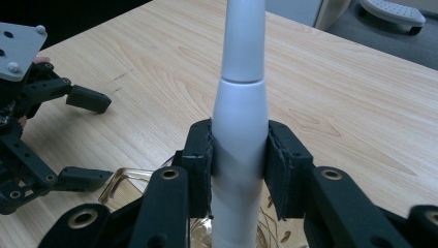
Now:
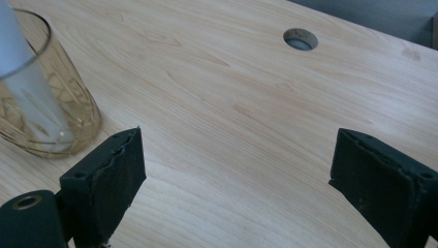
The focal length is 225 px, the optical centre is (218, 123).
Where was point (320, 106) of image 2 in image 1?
out of view
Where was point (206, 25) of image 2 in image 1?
[363, 107]
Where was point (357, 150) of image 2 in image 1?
on the gripper
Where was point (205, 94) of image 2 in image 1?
hidden
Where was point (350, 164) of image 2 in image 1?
on the gripper
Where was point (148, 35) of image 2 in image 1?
[296, 116]
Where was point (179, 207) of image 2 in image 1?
out of view
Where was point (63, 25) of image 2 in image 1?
[199, 94]
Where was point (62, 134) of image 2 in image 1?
out of view
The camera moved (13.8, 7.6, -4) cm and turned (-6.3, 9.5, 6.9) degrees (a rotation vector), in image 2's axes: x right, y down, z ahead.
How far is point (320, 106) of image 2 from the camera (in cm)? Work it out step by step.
Same point in image 1: out of view, so can't triangulate
Depth by eye: about 25.5 cm
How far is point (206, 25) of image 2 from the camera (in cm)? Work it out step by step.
Same point in image 1: (363, 107)
Lens distortion: small
With the camera's turn undone = (363, 107) rotated by (6.3, -9.5, -6.9) degrees = (313, 70)
Parallax in x = 313 - 206 = 107 px
Pixels from centre = 313 - 218 = 95 px
Depth = (focal length * move right - pixels from centre * move ahead) / parallax = (225 * 13.8 - 95 * (-4)) / 107 = (3105 - (-380)) / 107 = 3485 / 107 = 32.6 cm
